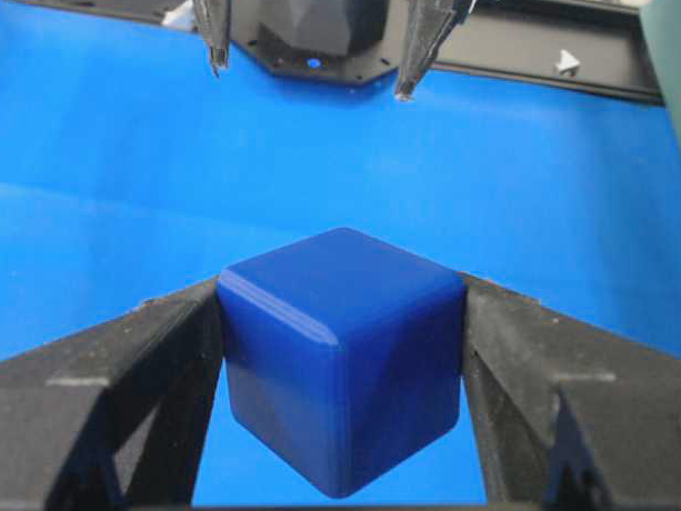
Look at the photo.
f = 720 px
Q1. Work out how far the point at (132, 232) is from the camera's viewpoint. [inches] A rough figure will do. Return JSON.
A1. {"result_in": 21}

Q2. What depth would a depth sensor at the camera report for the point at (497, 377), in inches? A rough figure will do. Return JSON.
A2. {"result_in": 5}

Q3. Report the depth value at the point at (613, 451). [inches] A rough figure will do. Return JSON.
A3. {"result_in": 3}

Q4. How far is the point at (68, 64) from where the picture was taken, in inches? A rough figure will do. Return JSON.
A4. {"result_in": 25}

